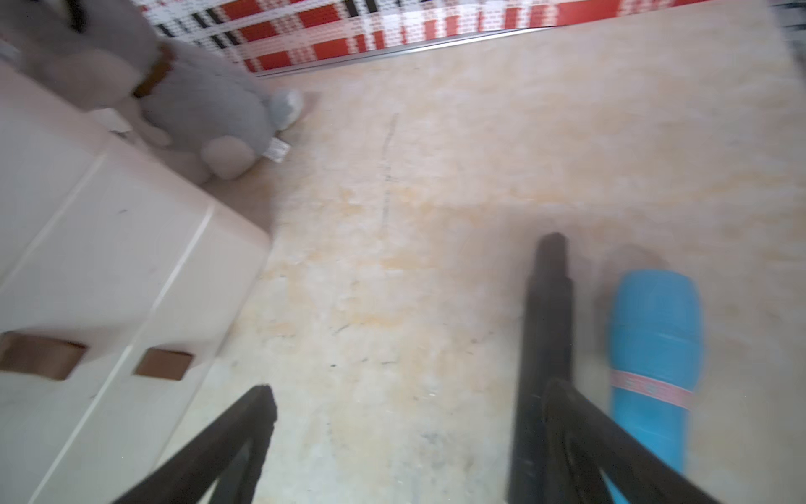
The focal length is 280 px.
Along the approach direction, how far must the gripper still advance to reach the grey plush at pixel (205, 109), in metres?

0.279

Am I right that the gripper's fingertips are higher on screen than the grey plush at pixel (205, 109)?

no

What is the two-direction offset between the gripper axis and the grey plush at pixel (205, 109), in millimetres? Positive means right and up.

-225, 76

